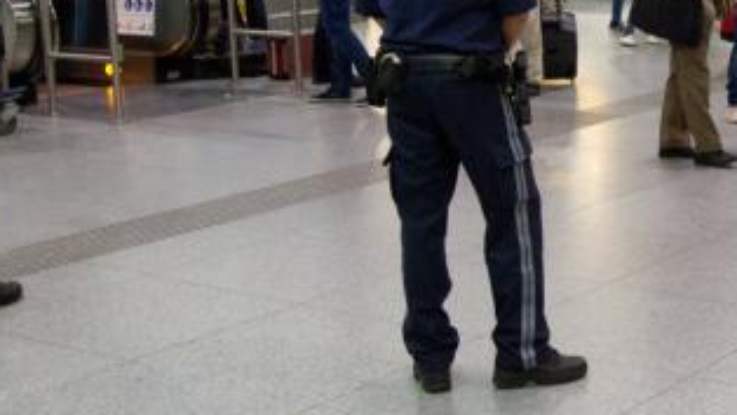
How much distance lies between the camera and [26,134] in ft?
30.9

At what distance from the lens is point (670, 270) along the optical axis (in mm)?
5758

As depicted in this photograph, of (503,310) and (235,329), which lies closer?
(503,310)

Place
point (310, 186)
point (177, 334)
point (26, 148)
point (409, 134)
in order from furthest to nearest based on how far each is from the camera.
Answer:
point (26, 148) → point (310, 186) → point (177, 334) → point (409, 134)

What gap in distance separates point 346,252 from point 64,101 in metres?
4.99

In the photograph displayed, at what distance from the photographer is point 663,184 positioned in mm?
7316

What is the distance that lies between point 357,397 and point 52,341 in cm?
125

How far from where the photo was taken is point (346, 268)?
5998 mm

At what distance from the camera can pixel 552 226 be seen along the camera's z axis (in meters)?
6.55

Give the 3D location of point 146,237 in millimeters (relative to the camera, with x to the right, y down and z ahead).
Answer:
(-936, 128, 6673)

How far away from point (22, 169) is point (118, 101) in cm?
154

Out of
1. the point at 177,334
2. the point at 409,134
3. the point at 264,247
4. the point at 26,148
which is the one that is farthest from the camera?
the point at 26,148

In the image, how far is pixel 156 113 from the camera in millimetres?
10098

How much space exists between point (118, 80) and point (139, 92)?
4.48 ft

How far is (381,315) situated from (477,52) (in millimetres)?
1393

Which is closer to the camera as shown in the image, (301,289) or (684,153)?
(301,289)

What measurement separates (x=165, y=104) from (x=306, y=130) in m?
1.61

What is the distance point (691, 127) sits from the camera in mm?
7650

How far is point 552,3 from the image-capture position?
1057cm

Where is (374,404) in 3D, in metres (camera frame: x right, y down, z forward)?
(0.02, 0.57, 4.46)

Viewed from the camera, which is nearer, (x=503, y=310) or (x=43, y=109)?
(x=503, y=310)

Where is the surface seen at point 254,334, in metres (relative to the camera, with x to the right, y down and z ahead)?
(-0.38, 0.42, 5.20)

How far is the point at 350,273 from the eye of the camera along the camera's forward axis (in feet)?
19.4
